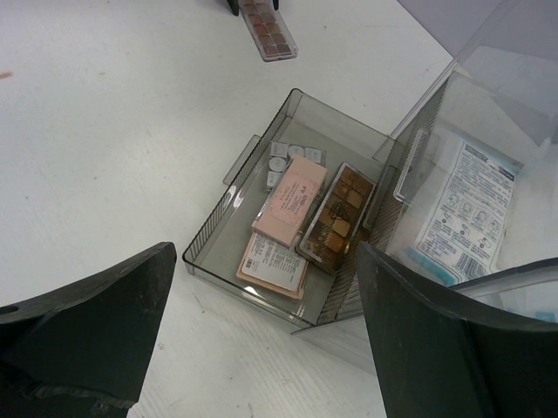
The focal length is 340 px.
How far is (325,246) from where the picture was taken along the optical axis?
0.358 metres

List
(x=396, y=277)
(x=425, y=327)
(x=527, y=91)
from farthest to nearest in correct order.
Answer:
(x=527, y=91)
(x=396, y=277)
(x=425, y=327)

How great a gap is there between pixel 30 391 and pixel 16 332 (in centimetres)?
1.5

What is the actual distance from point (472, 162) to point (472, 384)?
249 millimetres

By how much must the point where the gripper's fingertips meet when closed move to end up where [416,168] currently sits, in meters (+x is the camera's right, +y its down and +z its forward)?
(0.108, -0.050, 0.102)

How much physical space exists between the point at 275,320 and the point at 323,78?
33.7 centimetres

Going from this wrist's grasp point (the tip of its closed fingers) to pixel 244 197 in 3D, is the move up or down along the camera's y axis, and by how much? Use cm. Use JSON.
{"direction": "up", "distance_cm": 3.6}

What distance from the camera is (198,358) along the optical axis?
0.317 metres

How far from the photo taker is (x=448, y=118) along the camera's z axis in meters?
0.277

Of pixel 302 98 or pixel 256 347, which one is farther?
pixel 302 98

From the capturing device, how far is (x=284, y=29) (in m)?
0.501

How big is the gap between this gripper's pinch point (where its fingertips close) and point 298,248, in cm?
20.3

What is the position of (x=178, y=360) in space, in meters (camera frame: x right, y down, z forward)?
(-0.093, 0.135, 0.313)

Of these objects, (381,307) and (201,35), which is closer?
(381,307)

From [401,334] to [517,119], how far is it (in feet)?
0.916

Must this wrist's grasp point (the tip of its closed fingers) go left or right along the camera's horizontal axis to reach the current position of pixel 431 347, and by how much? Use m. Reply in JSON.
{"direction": "right", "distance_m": 0.042}

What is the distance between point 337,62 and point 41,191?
0.417 metres

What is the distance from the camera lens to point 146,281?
12.0cm

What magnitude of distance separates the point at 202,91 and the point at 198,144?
82 mm

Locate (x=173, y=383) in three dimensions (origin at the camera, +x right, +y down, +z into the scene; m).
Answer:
(-0.095, 0.153, 0.305)

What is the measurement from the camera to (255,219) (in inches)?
14.98

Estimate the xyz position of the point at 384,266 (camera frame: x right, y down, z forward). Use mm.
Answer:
(36, 18, 116)

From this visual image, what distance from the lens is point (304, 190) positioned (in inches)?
14.75

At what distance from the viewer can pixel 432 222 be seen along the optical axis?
24.2cm

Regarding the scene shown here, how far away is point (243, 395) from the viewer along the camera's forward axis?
1.025 feet

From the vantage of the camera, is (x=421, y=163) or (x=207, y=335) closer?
(x=421, y=163)

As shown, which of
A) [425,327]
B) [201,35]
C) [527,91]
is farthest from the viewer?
[201,35]
